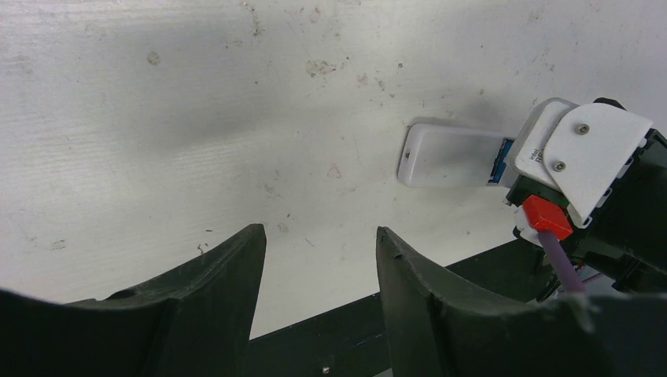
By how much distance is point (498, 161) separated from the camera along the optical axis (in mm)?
326

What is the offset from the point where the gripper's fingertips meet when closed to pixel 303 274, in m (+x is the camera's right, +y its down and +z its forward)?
(-0.020, 0.055, 0.150)

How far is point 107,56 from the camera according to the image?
178 millimetres

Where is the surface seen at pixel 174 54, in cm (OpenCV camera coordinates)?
(-8.9, -7.8, 19.1)

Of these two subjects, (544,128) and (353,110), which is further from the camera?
(353,110)

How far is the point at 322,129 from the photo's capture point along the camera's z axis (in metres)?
0.25

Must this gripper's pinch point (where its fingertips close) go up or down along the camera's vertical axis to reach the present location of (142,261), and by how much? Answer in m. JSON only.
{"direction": "down", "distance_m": 0.031}

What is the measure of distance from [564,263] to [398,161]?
0.17 m

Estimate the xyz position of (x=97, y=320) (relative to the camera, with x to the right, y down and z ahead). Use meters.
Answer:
(-0.031, 0.017, 0.045)

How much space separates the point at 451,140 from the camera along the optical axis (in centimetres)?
28.6

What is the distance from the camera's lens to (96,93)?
183 millimetres

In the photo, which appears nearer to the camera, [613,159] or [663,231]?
[613,159]

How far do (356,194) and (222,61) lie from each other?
145 millimetres

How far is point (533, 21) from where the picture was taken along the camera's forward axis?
0.29 m

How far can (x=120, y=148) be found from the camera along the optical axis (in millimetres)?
199

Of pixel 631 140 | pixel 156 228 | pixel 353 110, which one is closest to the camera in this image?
pixel 631 140

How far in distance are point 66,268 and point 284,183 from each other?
5.88 inches

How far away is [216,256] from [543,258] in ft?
1.62

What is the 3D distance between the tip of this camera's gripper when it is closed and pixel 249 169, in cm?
10.8

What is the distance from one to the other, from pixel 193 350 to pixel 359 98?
0.21 metres

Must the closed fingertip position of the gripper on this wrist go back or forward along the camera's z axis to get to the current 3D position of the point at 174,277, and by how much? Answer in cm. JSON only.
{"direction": "back", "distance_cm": 6.3}

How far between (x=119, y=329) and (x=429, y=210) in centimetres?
31.4

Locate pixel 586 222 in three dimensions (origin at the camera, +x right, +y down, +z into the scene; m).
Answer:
(0.135, 0.016, 0.178)

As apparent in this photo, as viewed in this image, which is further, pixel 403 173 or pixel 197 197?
pixel 403 173

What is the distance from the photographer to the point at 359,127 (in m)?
0.26

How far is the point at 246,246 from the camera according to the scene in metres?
0.12

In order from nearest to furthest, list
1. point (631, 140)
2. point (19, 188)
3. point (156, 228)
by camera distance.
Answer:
point (631, 140) < point (19, 188) < point (156, 228)
